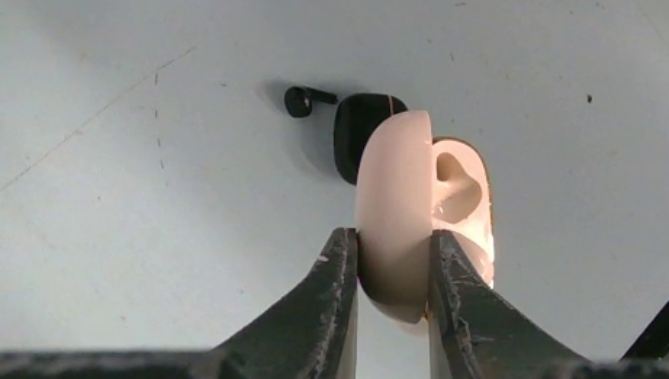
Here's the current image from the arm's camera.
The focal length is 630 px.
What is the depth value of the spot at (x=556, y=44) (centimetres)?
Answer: Roughly 41.0 cm.
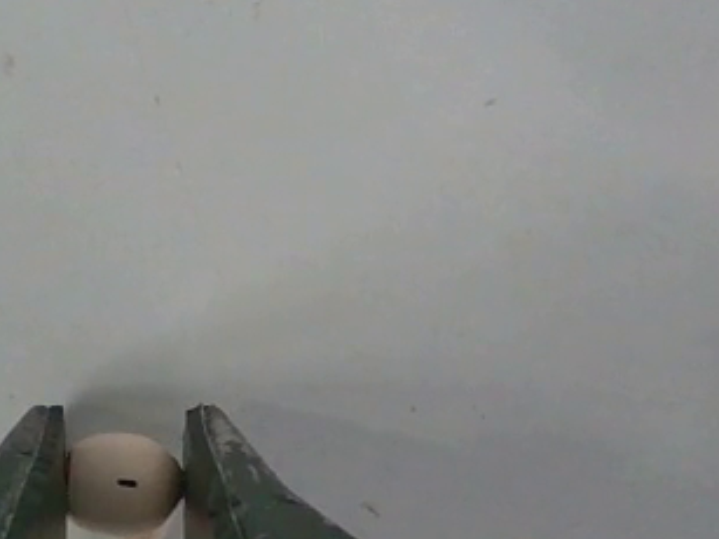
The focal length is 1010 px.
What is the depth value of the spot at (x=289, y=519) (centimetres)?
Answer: Roughly 9.9 cm.
